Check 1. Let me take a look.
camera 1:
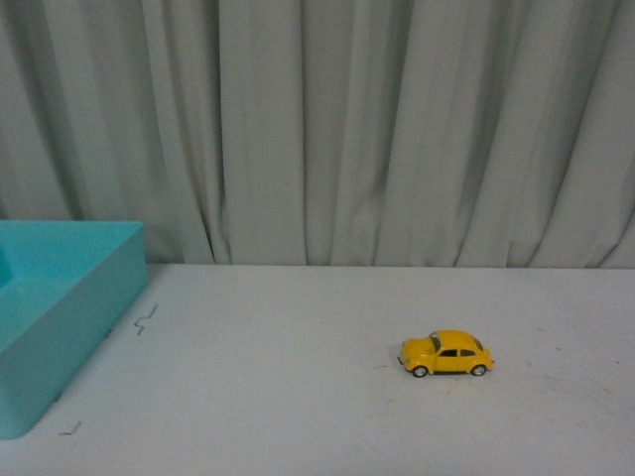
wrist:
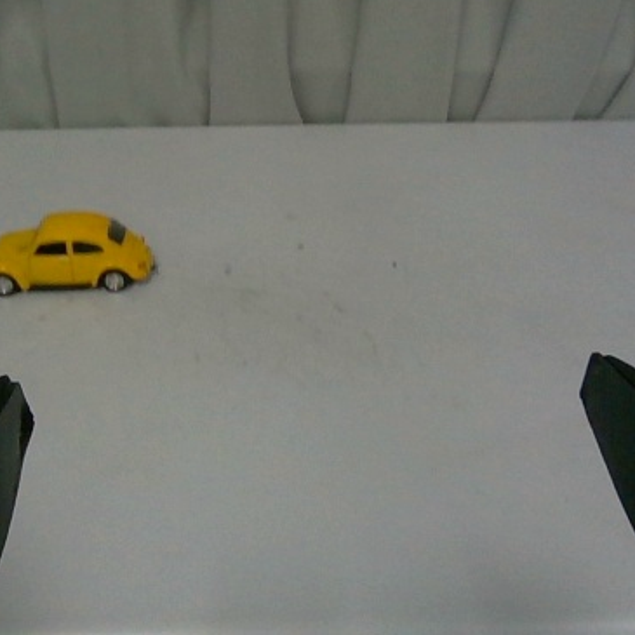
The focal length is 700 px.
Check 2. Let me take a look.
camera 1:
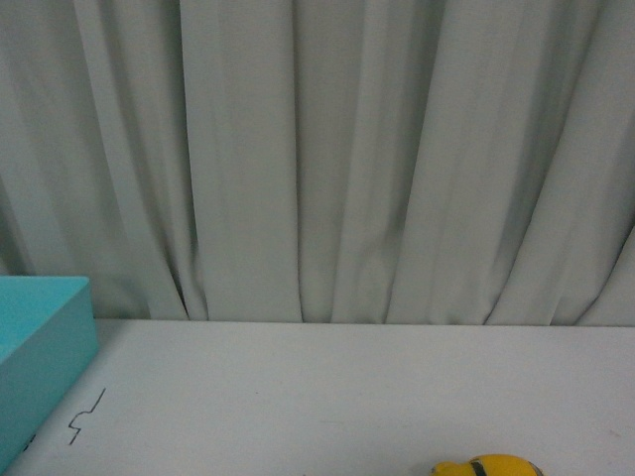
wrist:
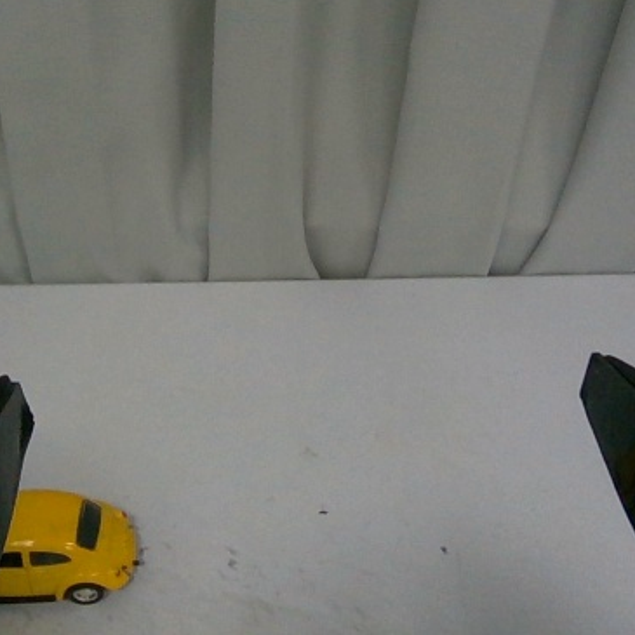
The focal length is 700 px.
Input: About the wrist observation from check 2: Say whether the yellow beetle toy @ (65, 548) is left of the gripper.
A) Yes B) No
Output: A) Yes
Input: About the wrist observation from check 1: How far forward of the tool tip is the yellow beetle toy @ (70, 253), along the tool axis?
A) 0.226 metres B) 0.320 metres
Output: B) 0.320 metres
